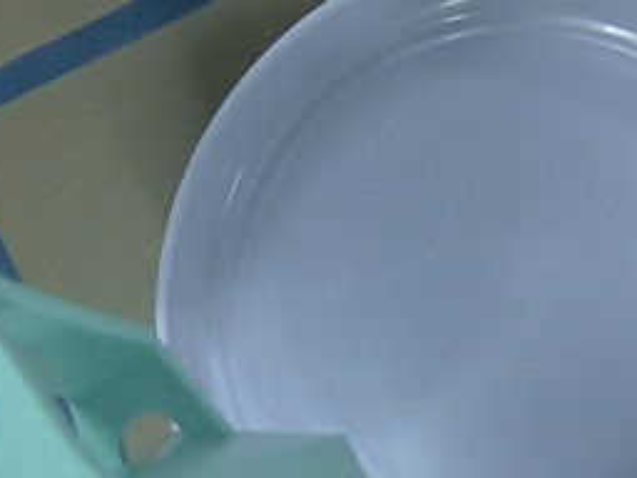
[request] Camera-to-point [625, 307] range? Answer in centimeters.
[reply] The camera is 32.7 centimeters from point [625, 307].
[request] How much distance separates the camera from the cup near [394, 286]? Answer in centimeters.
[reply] I'd need a view that shows the cup, and this one doesn't.
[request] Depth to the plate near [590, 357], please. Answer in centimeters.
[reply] Looks like 32.9 centimeters.
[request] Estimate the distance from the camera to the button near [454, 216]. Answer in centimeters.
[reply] I can't see the button here.
